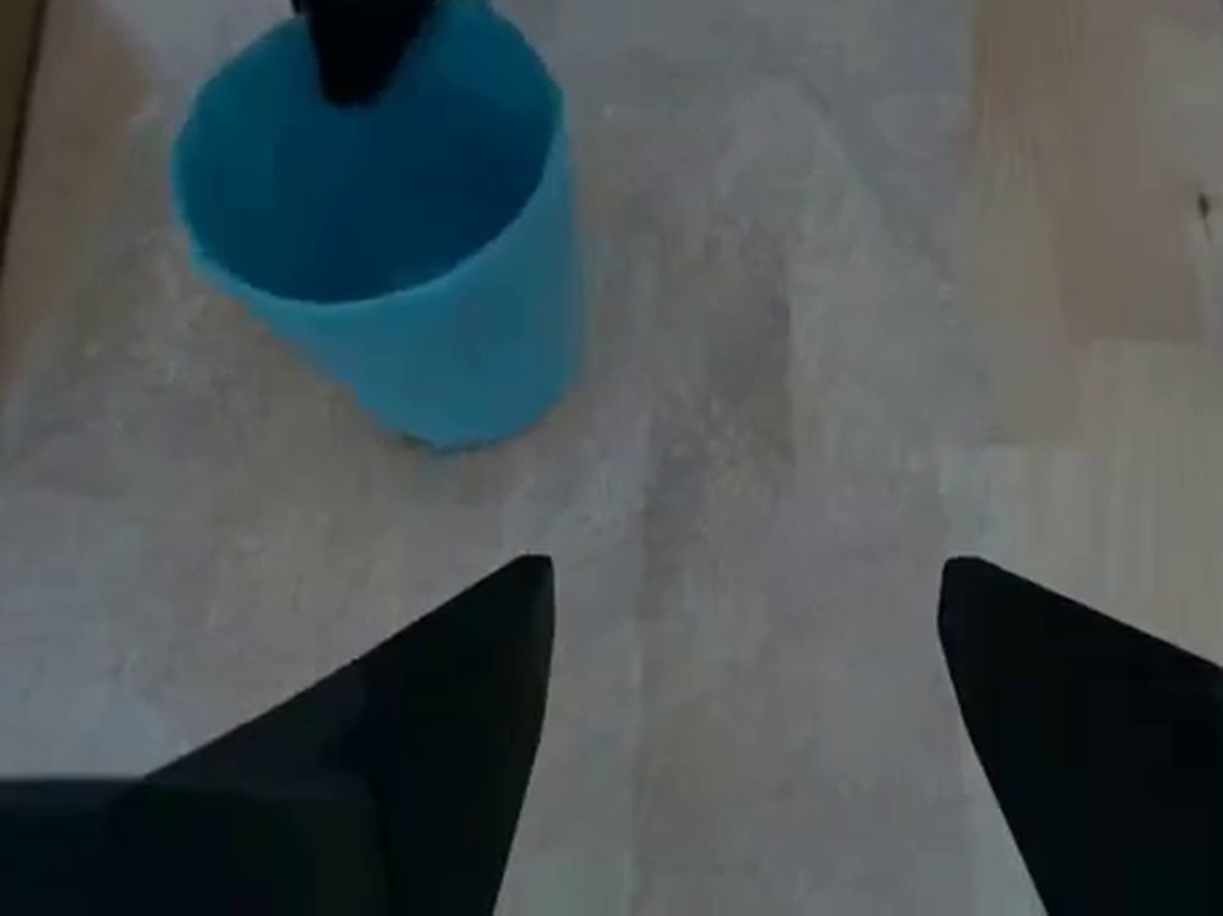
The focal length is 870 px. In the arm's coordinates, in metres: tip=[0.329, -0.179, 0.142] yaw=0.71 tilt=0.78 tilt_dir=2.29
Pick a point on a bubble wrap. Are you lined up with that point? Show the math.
Bubble wrap: at (844, 328)
Spot straight below the gripper: (707, 725)
Error right in the picture ≈ 0.044 m
Error up in the picture ≈ 0.119 m
Picture right, in the arm's axes = (cos(yaw), sin(yaw)) = (cos(0.71), sin(0.71)) = (0.758, 0.652)
Picture up, in the arm's axes = (-sin(yaw), cos(yaw)) = (-0.652, 0.758)
Move = error right × picture right + error up × picture up = 0.044 × (0.758, 0.652) + 0.119 × (-0.652, 0.758) = (-0.044, 0.119) m
Goal = tip + move = (0.329, -0.179) + (-0.044, 0.119) = (0.285, -0.060) m
Distance to move = √((-0.044)² + 0.119²) = 0.127 m
Lined up (within 0.02 m)? 0.127 ≥ 0.02, so no
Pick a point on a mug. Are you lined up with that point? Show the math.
Mug: at (381, 220)
Spot straight below the gripper: (707, 725)
Error right in the picture ≈ -0.095 m
Error up in the picture ≈ 0.137 m
Picture right, in the arm's axes = (cos(yaw), sin(yaw)) = (cos(0.71), sin(0.71)) = (0.758, 0.652)
Picture up, in the arm's axes = (-sin(yaw), cos(yaw)) = (-0.652, 0.758)
Move = error right × picture right + error up × picture up = -0.095 × (0.758, 0.652) + 0.137 × (-0.652, 0.758) = (-0.161, 0.042) m
Goal = tip + move = (0.329, -0.179) + (-0.161, 0.042) = (0.168, -0.137) m
Distance to move = √((-0.161)² + 0.042²) = 0.166 m
Lined up (within 0.02 m)? 0.166 ≥ 0.02, so no
